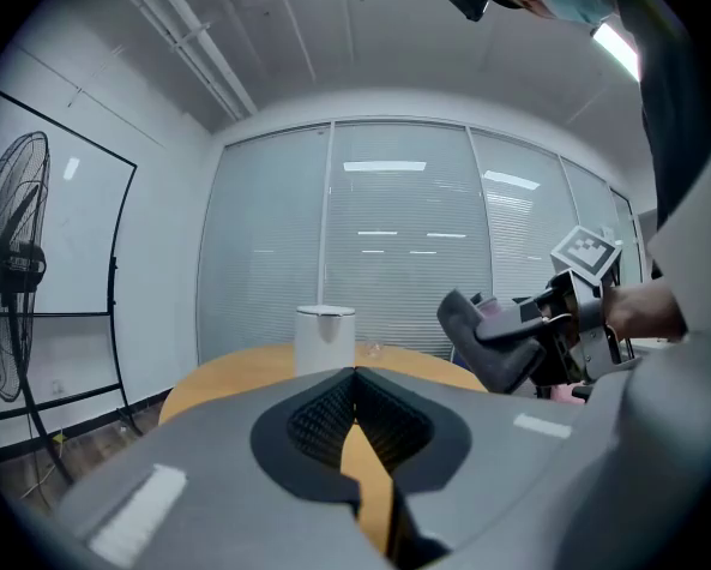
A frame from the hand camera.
Prompt: What's the length of the vector from the surface at (267, 215) to the surface at (469, 216)? Say it as you would aloud.
Response: one hundred thirty-nine centimetres

Prompt: Estimate depth: the surface at (229, 256). Say it as you would aloud.
Response: one hundred nineteen centimetres

Prompt: The surface at (284, 180) and the surface at (229, 256): distance? Say it as you would aloud.
Response: seventy centimetres

